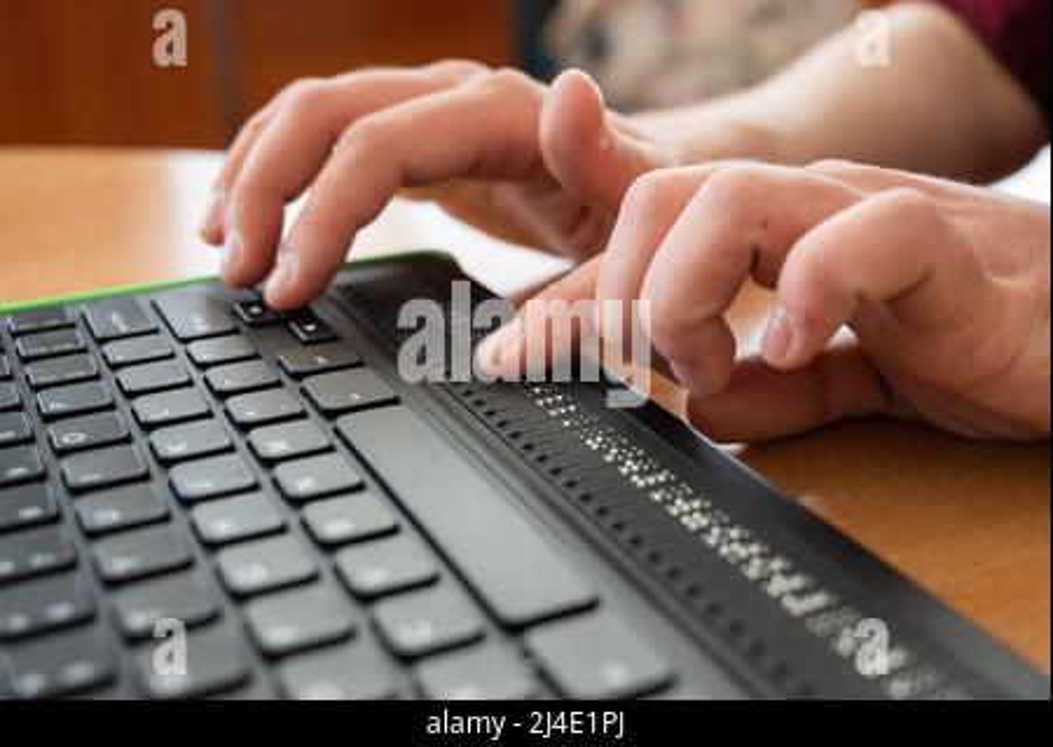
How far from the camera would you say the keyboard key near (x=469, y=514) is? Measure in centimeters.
It's 50.9 centimeters away.
